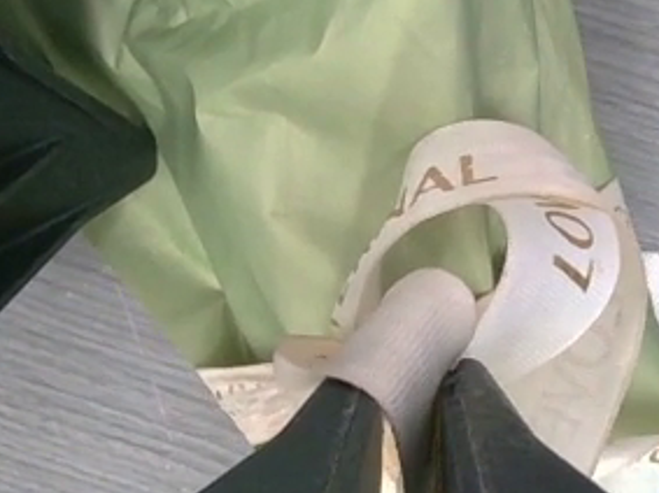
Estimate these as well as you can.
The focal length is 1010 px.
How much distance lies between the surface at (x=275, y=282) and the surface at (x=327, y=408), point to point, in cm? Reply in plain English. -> The surface at (x=275, y=282) and the surface at (x=327, y=408) are 10.4 centimeters apart.
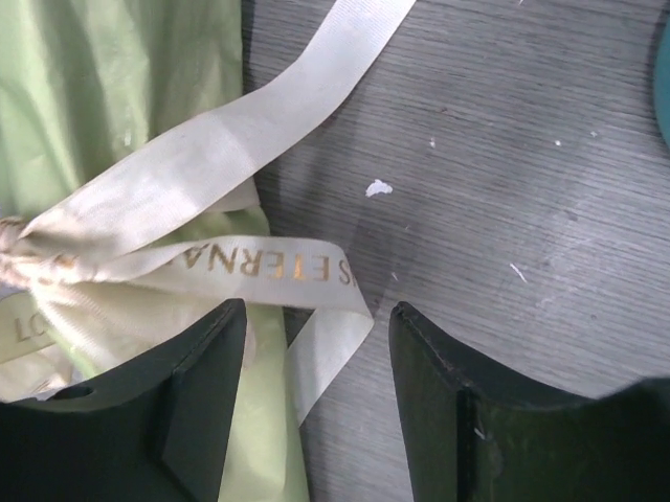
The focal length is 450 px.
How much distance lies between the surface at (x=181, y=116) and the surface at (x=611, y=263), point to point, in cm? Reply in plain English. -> The surface at (x=181, y=116) and the surface at (x=611, y=263) are 16.5 centimeters apart.
